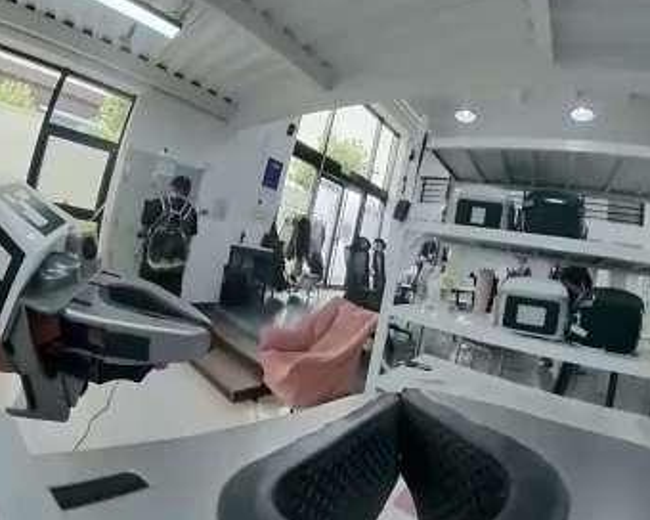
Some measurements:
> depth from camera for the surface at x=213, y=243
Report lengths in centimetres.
371.4 cm
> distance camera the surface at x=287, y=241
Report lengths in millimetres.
4827 mm
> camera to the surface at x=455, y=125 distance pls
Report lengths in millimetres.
5808 mm
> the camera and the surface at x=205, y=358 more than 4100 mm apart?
No
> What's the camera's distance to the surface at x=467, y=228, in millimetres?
1122 mm
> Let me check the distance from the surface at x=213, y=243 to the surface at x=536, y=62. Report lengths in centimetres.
380.6 cm
